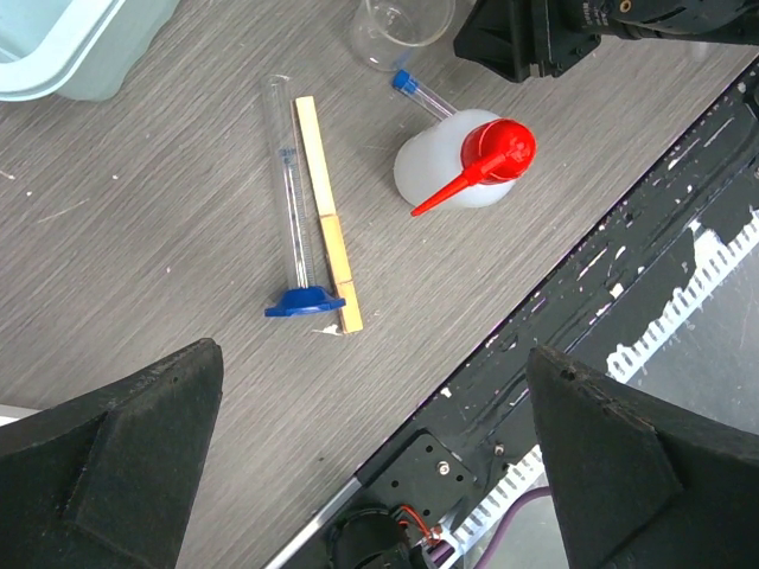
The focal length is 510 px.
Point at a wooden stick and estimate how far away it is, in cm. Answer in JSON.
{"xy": [351, 323], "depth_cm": 38.7}
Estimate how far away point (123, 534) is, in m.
0.09
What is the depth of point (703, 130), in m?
0.45
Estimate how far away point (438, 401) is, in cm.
42.9
